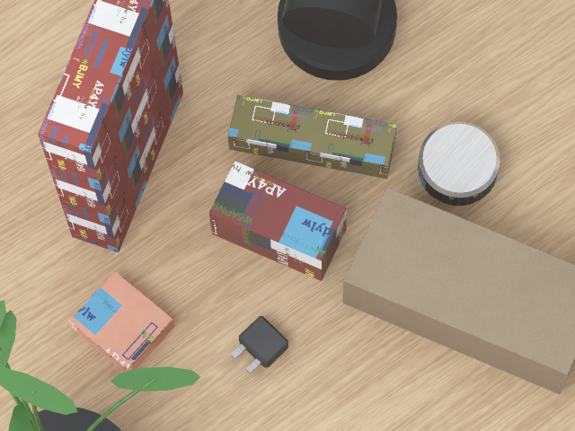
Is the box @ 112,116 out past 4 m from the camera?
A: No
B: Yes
A
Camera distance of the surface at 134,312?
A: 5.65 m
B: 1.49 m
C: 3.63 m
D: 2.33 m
D
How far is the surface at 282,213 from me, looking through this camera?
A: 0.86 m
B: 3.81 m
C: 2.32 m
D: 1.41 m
C
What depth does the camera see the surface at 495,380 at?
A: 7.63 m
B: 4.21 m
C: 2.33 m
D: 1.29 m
C
